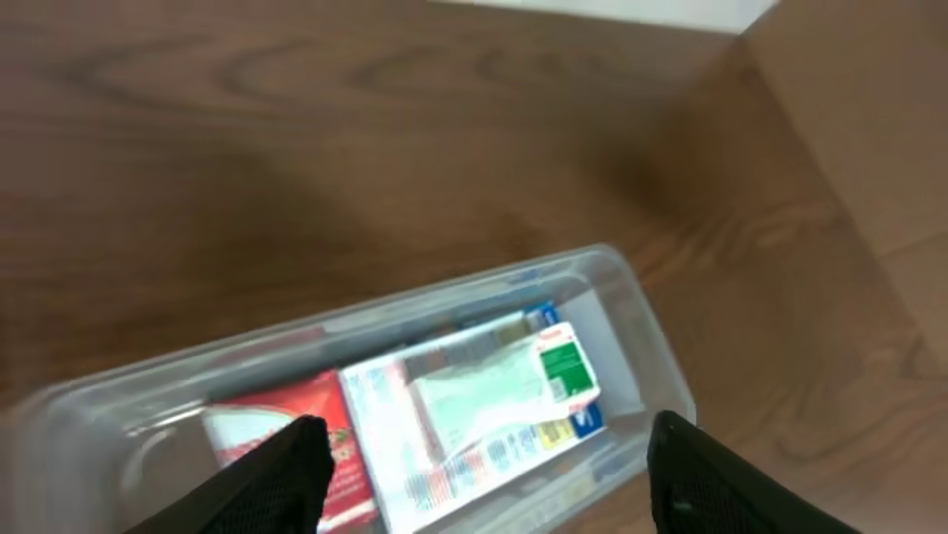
What's the z-distance of the white carton seen at column 474, row 401 from the camera?
(A) 13 centimetres (B) 131 centimetres (C) 61 centimetres (D) 29 centimetres
-> (D)
Figure out the distance from the fingertips to the red box seen at column 322, row 401.
(A) 20 centimetres (B) 29 centimetres
-> (A)
